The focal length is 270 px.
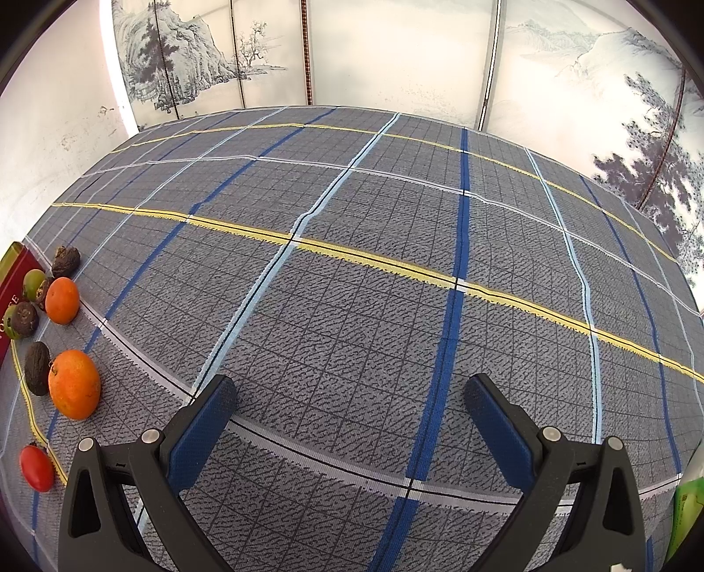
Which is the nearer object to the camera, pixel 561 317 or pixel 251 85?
pixel 561 317

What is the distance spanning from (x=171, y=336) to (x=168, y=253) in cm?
5.2

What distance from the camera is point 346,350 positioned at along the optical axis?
0.08 metres

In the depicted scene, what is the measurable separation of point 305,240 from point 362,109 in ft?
0.81

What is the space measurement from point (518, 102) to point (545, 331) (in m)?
0.71

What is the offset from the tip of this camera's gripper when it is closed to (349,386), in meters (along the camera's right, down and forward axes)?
(-0.001, -0.013, -0.058)

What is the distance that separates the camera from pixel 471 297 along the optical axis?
9.0 centimetres

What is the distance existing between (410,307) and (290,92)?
3.080 feet

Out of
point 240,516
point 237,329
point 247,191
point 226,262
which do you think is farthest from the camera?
point 247,191

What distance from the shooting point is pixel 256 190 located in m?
0.14

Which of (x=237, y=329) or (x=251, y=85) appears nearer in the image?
(x=237, y=329)

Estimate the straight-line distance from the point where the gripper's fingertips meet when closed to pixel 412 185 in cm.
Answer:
10.6

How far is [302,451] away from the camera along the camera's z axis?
0.06 meters

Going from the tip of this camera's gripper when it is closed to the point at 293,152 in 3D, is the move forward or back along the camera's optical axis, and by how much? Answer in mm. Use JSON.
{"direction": "forward", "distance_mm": 45}

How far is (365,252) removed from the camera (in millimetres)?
104

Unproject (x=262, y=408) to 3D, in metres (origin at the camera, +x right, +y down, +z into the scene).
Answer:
(-0.024, 0.030, 0.068)

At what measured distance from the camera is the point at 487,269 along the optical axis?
0.326 feet

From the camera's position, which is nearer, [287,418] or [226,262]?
[287,418]

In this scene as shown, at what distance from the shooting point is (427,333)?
82 millimetres

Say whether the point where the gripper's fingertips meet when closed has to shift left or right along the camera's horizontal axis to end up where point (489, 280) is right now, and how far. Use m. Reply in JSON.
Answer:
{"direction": "right", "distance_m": 0.054}

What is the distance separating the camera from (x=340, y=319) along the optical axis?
86mm

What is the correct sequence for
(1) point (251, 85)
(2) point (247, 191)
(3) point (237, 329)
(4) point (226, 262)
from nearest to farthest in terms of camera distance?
(3) point (237, 329), (4) point (226, 262), (2) point (247, 191), (1) point (251, 85)

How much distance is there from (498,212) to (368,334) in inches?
4.15

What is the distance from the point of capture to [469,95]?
1.639ft

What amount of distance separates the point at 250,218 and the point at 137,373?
0.284ft

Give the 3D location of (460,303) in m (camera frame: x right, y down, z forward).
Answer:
(0.039, 0.002, 0.088)

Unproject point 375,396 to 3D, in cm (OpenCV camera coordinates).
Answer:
(0.7, 2.6, 7.0)
